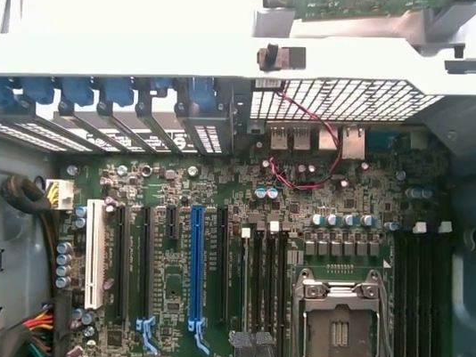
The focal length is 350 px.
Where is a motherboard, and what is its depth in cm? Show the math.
Position in the image: (194, 248)
Edges: (58, 282), (395, 252)
Apparent span = √((395 − 58)² + (282 − 252)²) = 338 px
True span ≈ 27.4 cm
Distance = focal length × true span / apparent span = 350 × 27.4 / 338 = 28.4 cm
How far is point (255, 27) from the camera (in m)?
0.290
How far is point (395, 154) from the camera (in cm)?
28.8
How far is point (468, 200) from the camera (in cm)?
26.5
